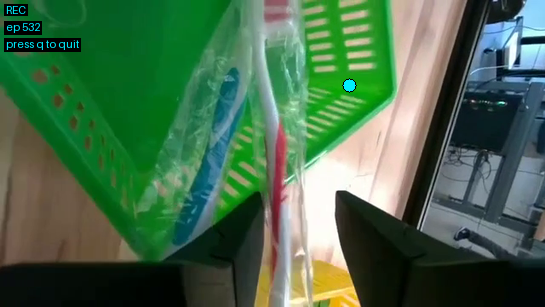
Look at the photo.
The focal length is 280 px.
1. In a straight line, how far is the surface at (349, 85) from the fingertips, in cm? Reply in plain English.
The fingertips are 8.4 centimetres from the surface at (349, 85).
